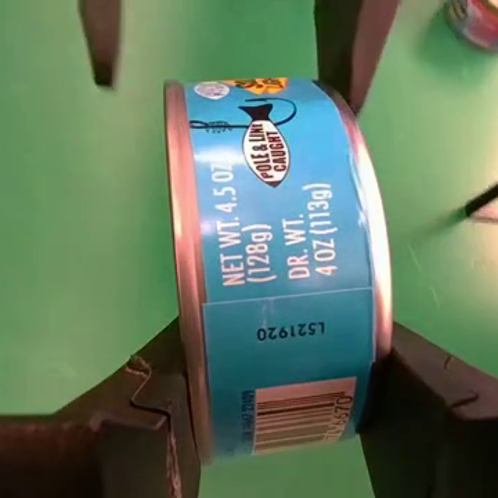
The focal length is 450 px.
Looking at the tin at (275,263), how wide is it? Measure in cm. about 3.3 cm
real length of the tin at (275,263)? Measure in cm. about 6.8 cm
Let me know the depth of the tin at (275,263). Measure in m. about 0.067 m
